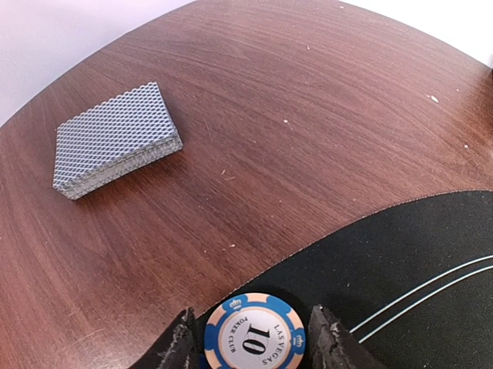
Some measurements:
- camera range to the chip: 0.090 m.
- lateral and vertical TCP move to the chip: Right 0.000 m, then down 0.002 m.
